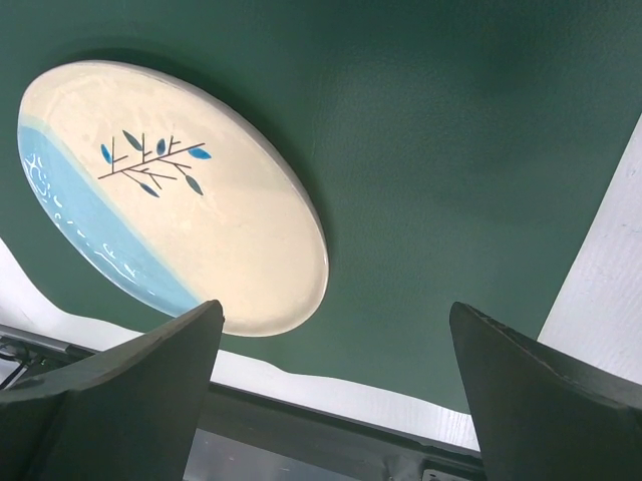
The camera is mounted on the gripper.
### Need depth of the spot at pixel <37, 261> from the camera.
34.7 cm

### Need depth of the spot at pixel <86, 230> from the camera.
27.6 cm

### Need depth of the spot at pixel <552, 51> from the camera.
13.1 cm

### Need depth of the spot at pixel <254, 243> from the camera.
23.2 cm

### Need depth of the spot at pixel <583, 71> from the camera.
13.2 cm

